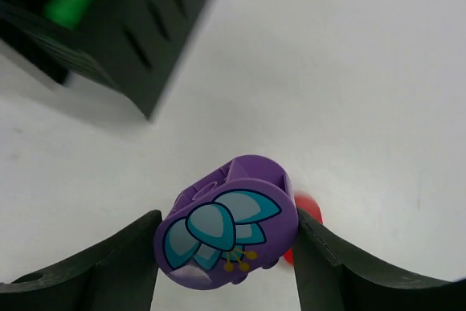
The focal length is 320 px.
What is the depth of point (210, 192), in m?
0.124
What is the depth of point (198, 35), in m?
0.331
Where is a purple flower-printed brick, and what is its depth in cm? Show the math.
Position in the image: (230, 225)
Edges: (161, 268), (291, 189)
Size in pixels = √((291 - 161)² + (268 - 189)²) = 152 px
Actual size ≈ 6.5 cm
Depth = focal length · actual size / size in pixels = 320 · 6.5 / 152 = 13.7 cm
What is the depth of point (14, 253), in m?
0.299
